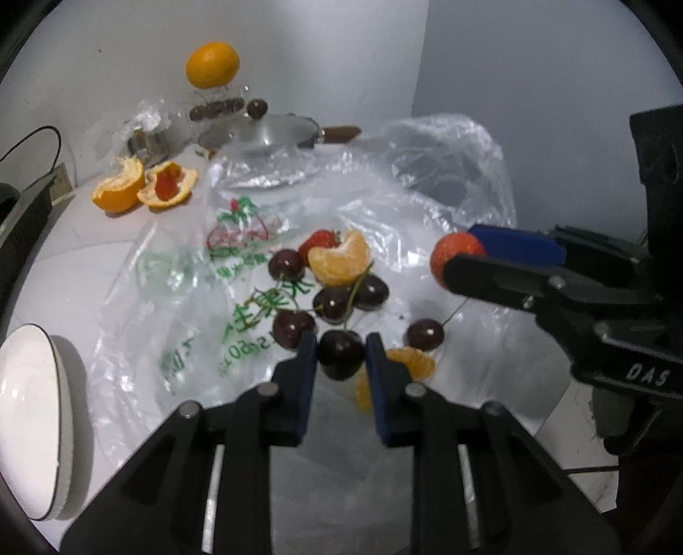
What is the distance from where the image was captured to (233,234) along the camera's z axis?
200 mm

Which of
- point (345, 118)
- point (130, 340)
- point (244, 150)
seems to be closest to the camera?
point (130, 340)

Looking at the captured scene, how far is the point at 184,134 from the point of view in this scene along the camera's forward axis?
417mm

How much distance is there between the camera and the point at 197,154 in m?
0.407

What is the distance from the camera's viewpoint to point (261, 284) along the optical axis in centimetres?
20.9

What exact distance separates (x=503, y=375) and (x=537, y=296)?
12.5cm

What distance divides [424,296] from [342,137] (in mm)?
260

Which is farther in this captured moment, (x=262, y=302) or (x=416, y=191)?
(x=416, y=191)

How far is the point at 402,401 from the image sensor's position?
7.5cm

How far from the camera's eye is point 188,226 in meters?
0.172

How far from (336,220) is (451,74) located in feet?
1.235

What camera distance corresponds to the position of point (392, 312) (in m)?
0.200

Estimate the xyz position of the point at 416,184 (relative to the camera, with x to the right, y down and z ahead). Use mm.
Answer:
(70, -83, 220)

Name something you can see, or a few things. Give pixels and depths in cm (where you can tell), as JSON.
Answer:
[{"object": "clear plastic bag", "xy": [427, 179]}, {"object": "orange segment", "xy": [340, 263], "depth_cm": 19.3}, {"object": "white bowl", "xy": [30, 427]}, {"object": "tabletop", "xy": [86, 265]}, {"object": "dark cherry", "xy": [342, 353], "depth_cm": 11.4}, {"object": "whole orange", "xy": [212, 65]}]

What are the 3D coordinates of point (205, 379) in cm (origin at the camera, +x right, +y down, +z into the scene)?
(-8.8, 6.8, 14.6)

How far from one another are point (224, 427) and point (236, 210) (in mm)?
175

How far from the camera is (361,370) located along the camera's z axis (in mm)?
153

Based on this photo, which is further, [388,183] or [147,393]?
[388,183]
